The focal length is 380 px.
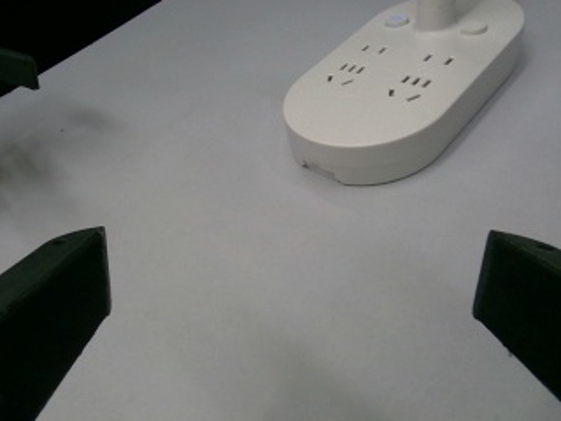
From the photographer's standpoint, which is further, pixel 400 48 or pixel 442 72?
pixel 400 48

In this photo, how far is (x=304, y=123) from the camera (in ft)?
0.729

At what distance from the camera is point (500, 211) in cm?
18.9

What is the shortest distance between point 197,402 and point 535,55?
290mm

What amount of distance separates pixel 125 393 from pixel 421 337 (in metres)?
0.135

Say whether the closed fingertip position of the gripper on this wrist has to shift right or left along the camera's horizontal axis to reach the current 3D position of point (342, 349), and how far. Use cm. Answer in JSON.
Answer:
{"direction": "right", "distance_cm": 2.6}

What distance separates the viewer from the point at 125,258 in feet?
0.755

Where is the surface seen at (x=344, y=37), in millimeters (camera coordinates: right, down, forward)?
(55, -152, 338)

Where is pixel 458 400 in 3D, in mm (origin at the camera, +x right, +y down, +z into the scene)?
(64, 69, 142)

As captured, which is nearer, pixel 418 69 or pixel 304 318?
pixel 304 318

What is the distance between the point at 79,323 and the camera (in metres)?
0.075

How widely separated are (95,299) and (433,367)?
0.129 meters

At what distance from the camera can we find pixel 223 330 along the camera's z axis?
0.183 metres

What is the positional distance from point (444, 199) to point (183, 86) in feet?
0.860

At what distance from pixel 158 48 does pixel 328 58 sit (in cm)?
26.4

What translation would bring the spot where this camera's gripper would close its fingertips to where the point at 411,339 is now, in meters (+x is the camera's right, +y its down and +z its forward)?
(0.053, 0.046, 0.047)

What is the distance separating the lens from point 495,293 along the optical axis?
0.293 ft

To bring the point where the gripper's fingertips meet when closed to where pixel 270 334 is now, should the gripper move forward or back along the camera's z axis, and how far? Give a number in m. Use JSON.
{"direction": "forward", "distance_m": 0.063}

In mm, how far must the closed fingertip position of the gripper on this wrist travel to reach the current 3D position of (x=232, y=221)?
119

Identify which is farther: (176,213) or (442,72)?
(176,213)

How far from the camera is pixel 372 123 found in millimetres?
208

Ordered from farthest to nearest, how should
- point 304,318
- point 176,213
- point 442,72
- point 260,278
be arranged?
1. point 176,213
2. point 442,72
3. point 260,278
4. point 304,318

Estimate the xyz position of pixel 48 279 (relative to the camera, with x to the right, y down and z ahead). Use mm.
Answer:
(-42, 13, 66)

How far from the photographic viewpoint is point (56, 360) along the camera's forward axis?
2.65 inches

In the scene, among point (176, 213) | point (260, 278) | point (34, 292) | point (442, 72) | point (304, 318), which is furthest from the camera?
point (176, 213)

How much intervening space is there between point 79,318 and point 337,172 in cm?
16.6

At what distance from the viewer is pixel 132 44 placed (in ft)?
1.536
